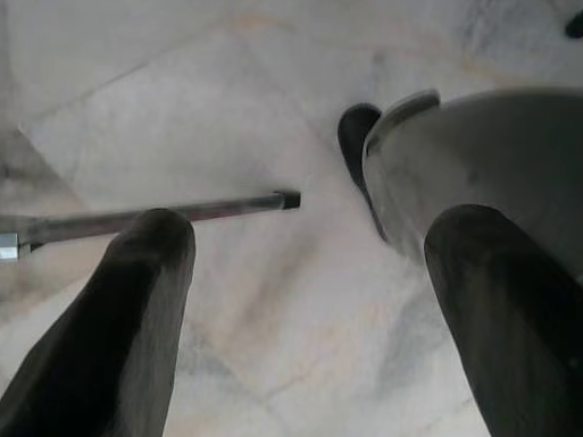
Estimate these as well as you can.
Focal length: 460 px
Estimate the distance from the camera to the spot at pixel (504, 240).
(1) 0.008 m
(2) 0.038 m
(3) 0.082 m
(4) 0.018 m
Answer: 3
What is the depth value of the thin metal rod at (90, 225)?
(1) 0.795 m
(2) 0.395 m
(3) 0.278 m
(4) 0.560 m
Answer: 2
how far away is the spot at pixel (338, 122) from the camera in this shot
(1) 1.180 m
(2) 0.594 m
(3) 2.348 m
(4) 0.298 m
Answer: 2
If I'm looking through this camera, how far away is the spot at pixel (258, 296)?
(1) 0.435 m
(2) 0.961 m
(3) 0.647 m
Answer: 3
Report the depth value at the spot at pixel (210, 176).
(1) 1.282 m
(2) 0.617 m
(3) 2.662 m
Answer: 2
Quick one: depth of the spot at pixel (225, 388)?
(1) 0.414 m
(2) 0.679 m
Answer: 2
The spot at pixel (24, 152) is how far from the camera?
(1) 0.624 m
(2) 0.881 m
(3) 1.243 m
Answer: 1
Guess how far the spot at pixel (114, 74) is from the lens.
(1) 0.915 m
(2) 0.596 m
Answer: 2
